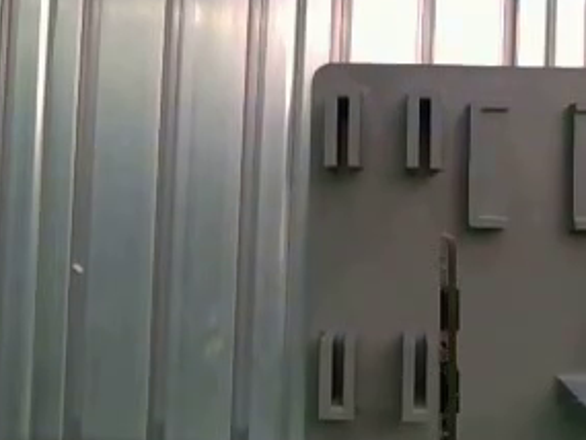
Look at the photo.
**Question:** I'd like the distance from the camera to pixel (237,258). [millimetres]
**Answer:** Roughly 386 millimetres.

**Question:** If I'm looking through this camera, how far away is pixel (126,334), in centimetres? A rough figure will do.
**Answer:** Roughly 39 centimetres.

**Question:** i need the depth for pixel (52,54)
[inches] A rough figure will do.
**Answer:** Roughly 16 inches.

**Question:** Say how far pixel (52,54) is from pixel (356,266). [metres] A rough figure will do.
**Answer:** Roughly 0.17 metres.

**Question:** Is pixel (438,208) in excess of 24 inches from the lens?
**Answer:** No.

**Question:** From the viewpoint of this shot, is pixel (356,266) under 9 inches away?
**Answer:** No.

